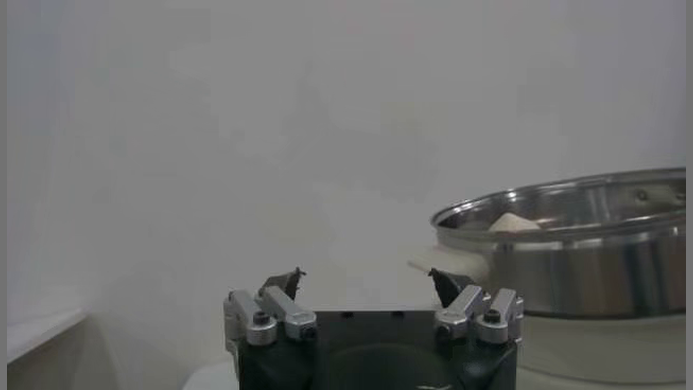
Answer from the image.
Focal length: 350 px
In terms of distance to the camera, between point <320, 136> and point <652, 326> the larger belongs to point <320, 136>.
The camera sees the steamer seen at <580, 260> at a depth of 10 inches.
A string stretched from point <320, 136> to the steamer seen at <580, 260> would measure 20 inches.
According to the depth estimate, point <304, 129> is 26 inches from the camera.
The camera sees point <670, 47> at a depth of 28 inches.
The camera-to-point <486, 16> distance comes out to 26 inches.
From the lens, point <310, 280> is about 28 inches away.
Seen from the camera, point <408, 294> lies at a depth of 28 inches.
